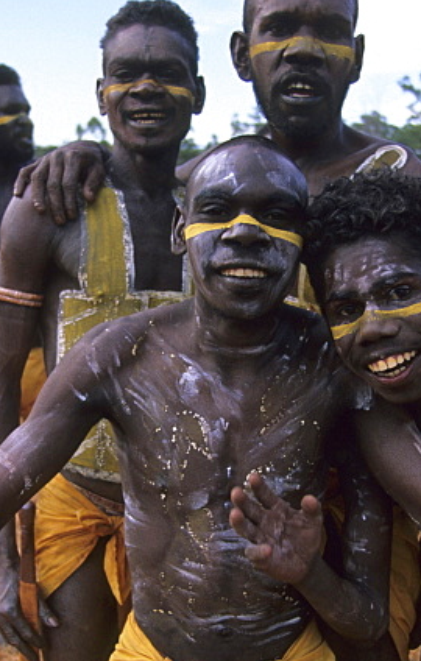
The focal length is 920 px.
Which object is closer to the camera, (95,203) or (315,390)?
(315,390)

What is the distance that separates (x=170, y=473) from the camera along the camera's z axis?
2205 millimetres

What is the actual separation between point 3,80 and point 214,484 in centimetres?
287

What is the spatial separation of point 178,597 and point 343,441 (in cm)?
56

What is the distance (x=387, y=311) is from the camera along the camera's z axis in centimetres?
203

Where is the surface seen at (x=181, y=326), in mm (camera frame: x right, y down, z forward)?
(-70, -8, 2305)

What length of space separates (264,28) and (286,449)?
4.11 feet

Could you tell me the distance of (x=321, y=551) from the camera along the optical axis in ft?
6.84

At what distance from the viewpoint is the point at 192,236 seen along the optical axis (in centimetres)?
217

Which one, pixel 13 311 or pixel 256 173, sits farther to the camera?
pixel 13 311

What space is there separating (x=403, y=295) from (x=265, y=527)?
605mm

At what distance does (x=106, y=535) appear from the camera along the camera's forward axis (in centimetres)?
268

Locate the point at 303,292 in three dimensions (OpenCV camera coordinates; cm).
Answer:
(26, -11, 260)

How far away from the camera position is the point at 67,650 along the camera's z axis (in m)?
2.67

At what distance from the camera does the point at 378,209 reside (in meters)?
2.07

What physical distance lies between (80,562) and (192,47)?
5.22ft

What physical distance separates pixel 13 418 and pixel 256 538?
108cm

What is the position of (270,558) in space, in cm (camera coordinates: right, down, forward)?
(13, 48, 188)

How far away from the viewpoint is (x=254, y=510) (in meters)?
1.90

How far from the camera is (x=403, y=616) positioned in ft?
7.84

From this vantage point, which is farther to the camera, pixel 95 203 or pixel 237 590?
pixel 95 203
